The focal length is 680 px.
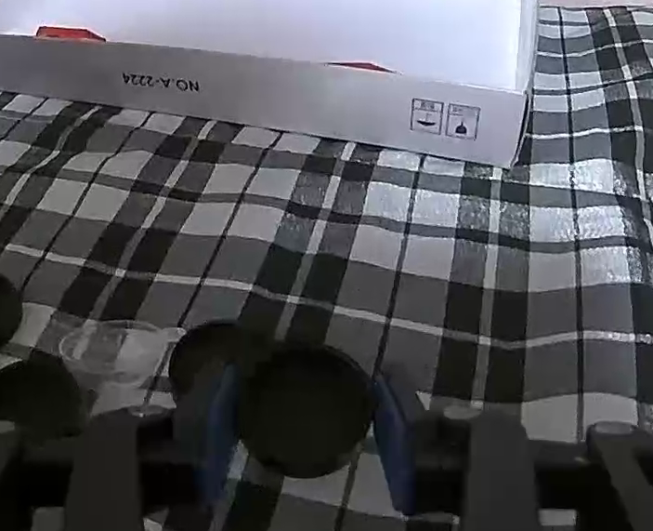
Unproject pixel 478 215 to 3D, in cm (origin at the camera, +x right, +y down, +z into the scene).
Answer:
(5.5, -1.8, 24.6)

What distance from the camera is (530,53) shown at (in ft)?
0.921

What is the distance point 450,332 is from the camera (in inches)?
8.30

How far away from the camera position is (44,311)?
21.3cm

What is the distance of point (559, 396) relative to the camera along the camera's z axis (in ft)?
0.615

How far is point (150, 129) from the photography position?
283mm

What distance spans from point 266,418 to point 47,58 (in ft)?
0.724

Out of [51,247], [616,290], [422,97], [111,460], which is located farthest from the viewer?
[422,97]

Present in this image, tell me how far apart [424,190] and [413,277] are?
0.043 metres

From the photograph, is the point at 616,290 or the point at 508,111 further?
the point at 508,111

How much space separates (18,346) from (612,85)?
0.911ft

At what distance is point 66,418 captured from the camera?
177mm

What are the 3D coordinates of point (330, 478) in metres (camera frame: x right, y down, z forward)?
(0.001, 0.056, 0.177)

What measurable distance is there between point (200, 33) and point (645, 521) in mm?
335

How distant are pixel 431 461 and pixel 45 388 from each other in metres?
0.130

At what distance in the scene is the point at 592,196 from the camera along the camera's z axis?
0.249 m

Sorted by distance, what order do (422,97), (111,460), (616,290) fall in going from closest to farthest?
1. (111,460)
2. (616,290)
3. (422,97)

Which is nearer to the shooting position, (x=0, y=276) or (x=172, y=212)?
(x=0, y=276)

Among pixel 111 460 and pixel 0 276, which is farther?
pixel 0 276

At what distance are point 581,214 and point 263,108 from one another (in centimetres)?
13.2

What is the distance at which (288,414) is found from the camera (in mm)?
149

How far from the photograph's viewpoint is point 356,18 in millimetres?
357

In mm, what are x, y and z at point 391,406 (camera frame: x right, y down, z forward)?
(11, 24, 114)
